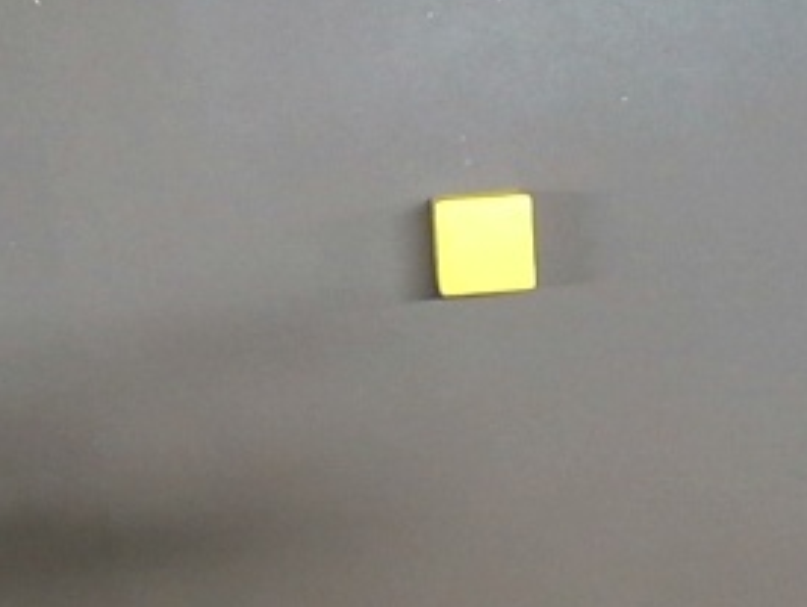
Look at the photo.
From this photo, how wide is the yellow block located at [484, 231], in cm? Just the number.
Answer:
4.9
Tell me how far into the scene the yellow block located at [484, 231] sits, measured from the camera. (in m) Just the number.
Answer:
0.601
